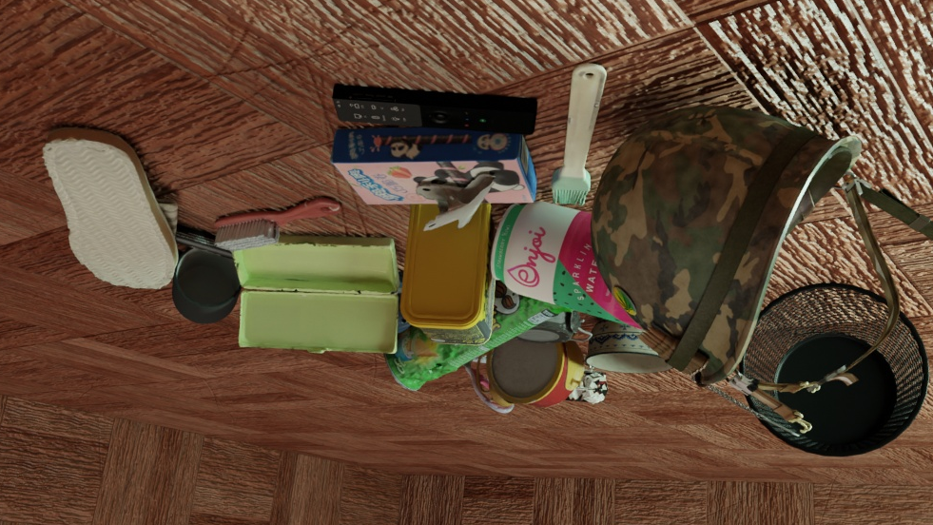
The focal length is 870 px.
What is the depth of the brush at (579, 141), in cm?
68.1
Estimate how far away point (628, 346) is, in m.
1.111
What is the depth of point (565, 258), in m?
0.740
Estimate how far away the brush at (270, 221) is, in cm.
89.6
